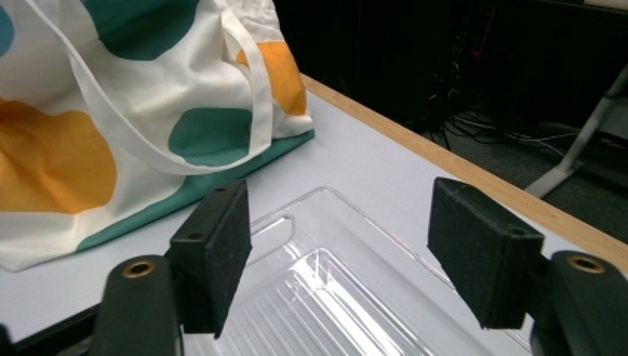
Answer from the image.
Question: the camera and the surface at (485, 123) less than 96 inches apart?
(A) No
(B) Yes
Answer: B

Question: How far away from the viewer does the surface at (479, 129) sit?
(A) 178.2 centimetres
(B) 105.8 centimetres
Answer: A

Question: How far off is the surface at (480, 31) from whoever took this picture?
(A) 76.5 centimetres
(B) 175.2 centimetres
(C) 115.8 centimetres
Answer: B

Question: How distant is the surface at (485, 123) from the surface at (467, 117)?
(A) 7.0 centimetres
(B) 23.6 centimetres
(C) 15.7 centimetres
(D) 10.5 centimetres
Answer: D

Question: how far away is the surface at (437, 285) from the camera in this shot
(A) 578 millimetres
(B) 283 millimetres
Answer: B

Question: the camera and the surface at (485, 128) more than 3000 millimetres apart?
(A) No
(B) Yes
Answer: A

